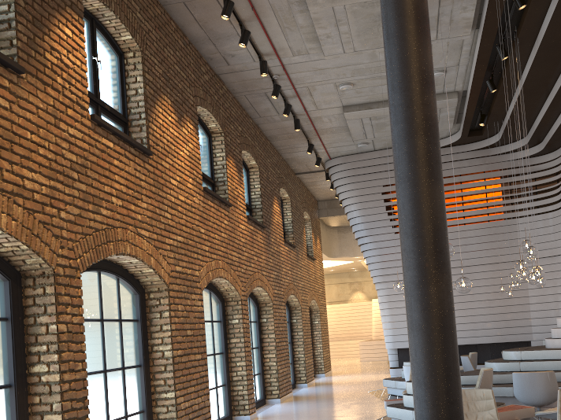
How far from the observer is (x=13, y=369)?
5787mm

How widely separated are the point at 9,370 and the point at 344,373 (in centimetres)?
1871

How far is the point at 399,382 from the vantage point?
14275mm

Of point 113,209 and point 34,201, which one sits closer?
point 34,201

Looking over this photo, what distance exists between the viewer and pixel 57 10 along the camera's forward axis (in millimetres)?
6838

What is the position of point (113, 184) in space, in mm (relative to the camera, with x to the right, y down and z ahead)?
(-1785, -266, 7545)

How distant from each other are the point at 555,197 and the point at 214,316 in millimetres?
9026

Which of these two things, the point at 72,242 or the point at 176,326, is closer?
the point at 72,242

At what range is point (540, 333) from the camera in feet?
54.1

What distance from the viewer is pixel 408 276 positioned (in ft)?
17.6

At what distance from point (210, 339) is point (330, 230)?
65.0 ft

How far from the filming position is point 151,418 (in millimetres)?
8519

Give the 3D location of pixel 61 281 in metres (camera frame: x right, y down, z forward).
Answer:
(-1.94, 0.63, 6.14)

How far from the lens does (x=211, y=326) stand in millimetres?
11752

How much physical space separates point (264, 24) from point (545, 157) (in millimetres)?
9358

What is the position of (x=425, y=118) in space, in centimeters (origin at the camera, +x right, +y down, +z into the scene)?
(113, -70, 550)

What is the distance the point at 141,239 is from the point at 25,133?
2.49 meters

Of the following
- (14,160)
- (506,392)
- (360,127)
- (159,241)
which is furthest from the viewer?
(360,127)

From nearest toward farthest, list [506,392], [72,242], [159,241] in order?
[72,242] < [159,241] < [506,392]

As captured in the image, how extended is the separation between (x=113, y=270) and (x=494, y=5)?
257 inches

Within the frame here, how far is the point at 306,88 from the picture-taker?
13.6 metres

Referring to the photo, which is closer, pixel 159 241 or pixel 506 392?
pixel 159 241

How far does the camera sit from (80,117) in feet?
22.9
